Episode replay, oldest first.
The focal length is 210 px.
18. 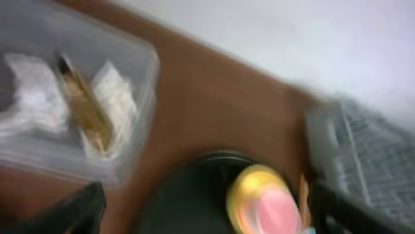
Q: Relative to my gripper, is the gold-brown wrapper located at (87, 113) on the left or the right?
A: left
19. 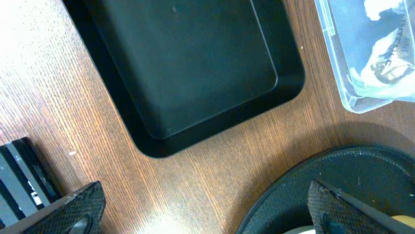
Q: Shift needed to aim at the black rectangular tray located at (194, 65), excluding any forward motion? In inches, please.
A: left: 0.6, up: 0.8
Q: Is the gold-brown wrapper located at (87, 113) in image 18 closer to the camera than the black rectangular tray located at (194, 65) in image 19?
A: no
